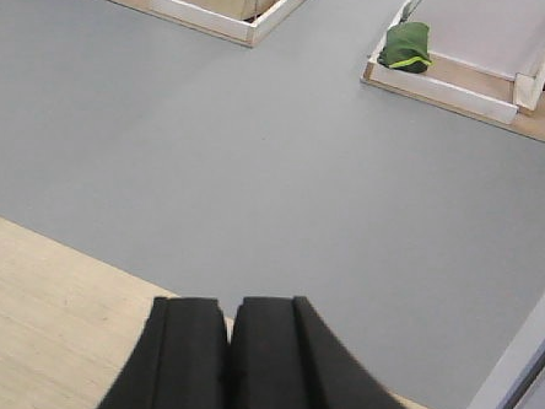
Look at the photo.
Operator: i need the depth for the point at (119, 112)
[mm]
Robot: 1995 millimeters
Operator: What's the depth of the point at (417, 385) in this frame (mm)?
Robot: 1382 millimeters
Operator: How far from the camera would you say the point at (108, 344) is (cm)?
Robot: 122.5 centimeters
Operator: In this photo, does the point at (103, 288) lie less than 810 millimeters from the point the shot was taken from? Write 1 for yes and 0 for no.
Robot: 0
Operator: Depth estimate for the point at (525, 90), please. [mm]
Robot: 2777 millimeters
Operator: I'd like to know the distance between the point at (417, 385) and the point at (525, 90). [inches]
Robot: 72.5 inches
